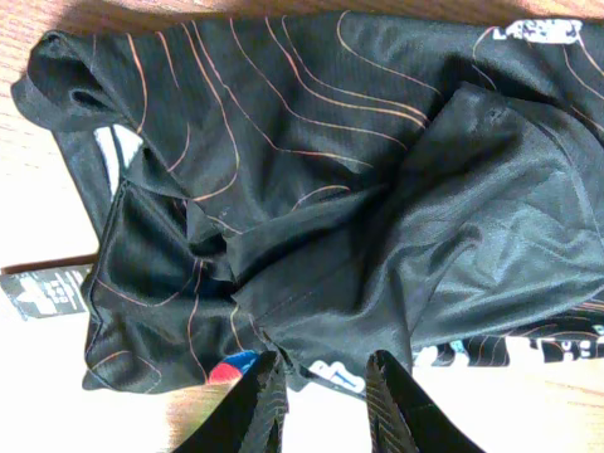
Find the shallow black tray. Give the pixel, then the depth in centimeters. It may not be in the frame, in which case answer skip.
skip
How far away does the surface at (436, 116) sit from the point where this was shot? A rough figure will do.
17 cm
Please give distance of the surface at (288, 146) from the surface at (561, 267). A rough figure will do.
15 cm
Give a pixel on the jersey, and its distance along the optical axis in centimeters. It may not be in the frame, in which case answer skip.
(425, 189), 16 cm
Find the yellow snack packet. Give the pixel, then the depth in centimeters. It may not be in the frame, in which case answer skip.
skip
